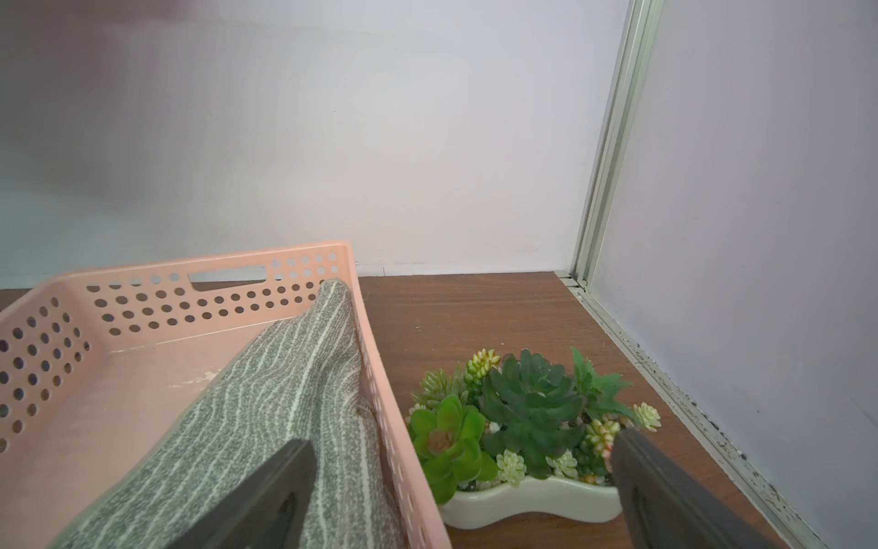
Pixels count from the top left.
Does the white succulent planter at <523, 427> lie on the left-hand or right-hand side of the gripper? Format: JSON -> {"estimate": "right"}
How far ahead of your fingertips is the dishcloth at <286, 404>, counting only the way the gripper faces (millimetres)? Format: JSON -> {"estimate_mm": 97}
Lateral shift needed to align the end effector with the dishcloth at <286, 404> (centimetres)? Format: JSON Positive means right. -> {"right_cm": -11.7}
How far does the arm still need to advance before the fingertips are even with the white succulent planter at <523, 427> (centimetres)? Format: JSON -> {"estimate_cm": 6.3}
